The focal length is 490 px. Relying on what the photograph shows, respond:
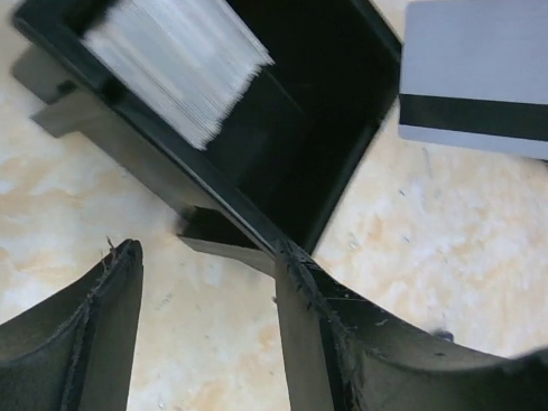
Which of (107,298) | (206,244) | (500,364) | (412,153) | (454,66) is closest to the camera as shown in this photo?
(500,364)

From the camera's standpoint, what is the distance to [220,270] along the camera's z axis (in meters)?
0.264

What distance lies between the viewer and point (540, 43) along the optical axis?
16.9cm

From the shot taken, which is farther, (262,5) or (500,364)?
(262,5)

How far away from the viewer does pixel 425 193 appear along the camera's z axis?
38.2 centimetres

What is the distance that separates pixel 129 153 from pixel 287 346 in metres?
0.115

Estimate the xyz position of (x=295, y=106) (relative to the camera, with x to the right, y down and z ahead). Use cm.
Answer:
(1.2, -5.9, 29.4)

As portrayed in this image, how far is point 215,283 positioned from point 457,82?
15.2 centimetres

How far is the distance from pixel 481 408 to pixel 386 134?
31.9 centimetres

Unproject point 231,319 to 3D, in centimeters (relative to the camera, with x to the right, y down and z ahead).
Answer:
(-2.4, 6.3, 26.9)

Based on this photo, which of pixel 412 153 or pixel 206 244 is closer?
pixel 206 244

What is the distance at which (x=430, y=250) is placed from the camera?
0.387 meters

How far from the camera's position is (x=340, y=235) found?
0.324 m

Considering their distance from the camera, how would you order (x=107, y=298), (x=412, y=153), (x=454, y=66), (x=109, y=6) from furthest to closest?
(x=412, y=153), (x=454, y=66), (x=109, y=6), (x=107, y=298)

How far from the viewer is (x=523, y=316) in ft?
1.586

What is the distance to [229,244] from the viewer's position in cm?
21.2

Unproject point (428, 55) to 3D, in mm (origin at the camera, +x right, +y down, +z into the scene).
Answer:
(57, -57, 189)

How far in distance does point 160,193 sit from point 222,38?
8.6 cm

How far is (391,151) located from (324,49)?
0.433 ft

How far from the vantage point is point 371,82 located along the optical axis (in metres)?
0.251

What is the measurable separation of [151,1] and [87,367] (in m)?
0.124

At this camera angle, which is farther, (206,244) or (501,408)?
(206,244)

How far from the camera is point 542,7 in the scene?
0.166 meters
